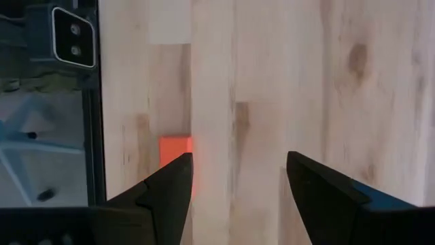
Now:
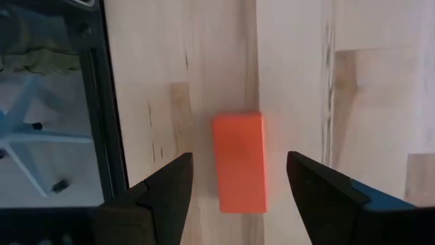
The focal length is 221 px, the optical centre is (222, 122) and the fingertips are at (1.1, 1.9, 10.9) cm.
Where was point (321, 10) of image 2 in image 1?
[228, 77]
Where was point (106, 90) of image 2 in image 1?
[96, 115]
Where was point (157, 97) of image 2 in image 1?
[128, 122]
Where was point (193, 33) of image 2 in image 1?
[153, 84]
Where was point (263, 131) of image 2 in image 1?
[193, 148]
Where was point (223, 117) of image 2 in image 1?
[167, 137]
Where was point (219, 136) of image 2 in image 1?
[164, 149]
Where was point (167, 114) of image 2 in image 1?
[134, 134]
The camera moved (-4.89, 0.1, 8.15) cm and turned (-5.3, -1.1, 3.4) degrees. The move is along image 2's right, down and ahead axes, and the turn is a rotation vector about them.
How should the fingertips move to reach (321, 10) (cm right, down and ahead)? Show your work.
Match in image 1: (228, 77)
Lens distortion: small
Corrected for the turn = (228, 77) rotated by (5.3, 1.1, -3.4) degrees = (229, 55)
Shift in x = 229 − 321 = -92 px
Pixels from centre = 229 − 222 = 7 px
Depth = (focal length × move right − pixels from centre × move ahead) / shift = (221 × (-4.89) − 7 × 8.15) / (-92) = (-1080.69 − 57.05) / (-92) = -1137.74 / (-92) = 12.4 cm
Right of the camera ≈ 5.7 cm
Down from the camera ≈ -6.4 cm
From the fingertips = (right, down, depth) − fingertips = (5.7, -6.4, 12.4) − (1.1, 1.9, 10.9) = (4.6, -8.3, 1.5) cm
Between the fingers? no
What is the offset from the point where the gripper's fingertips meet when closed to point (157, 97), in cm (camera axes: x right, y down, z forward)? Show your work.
Match in image 1: (128, 122)
Lens distortion: small
Corrected for the turn = (128, 122) rotated by (5.3, 1.1, -3.4) degrees = (132, 107)
Shift in x = 132 − 157 = -25 px
Pixels from centre = 132 − 222 = -90 px
Depth = (focal length × move right − pixels from centre × move ahead) / shift = (221 × (-4.89) − (-90) × 8.15) / (-25) = (-1080.69 − (-733.5)) / (-25) = -347.19 / (-25) = 13.9 cm
Right of the camera = (x − centre x) × depth / focal length = (157 − 222) × 13.9 / 221 = -4.1 cm
Down from the camera = (y − centre y) × depth / focal length = (97 − 122) × 13.9 / 221 = -1.6 cm
From the fingertips = (right, down, depth) − fingertips = (-4.1, -1.6, 13.9) − (1.1, 1.9, 10.9) = (-5.2, -3.5, 3.0) cm
Between the fingers? no
